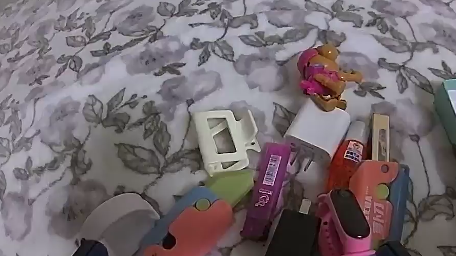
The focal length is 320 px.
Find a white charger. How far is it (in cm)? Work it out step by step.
Pixel: (319, 134)
Endpoints: (295, 117), (340, 143)
Span in the image = √((340 − 295)² + (143 − 117)²) = 52 px
Real span ≈ 4.2 cm
Depth = focal length × real span / span in the image = 320 × 4.2 / 52 = 25.8 cm
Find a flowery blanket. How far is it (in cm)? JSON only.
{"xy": [159, 42], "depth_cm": 35.4}
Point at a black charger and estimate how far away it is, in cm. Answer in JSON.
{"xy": [288, 255], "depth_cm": 18.2}
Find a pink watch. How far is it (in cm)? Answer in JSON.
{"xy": [344, 229], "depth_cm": 16.7}
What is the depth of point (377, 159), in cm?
22.8
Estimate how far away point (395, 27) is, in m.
0.333
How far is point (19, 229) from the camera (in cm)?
25.4
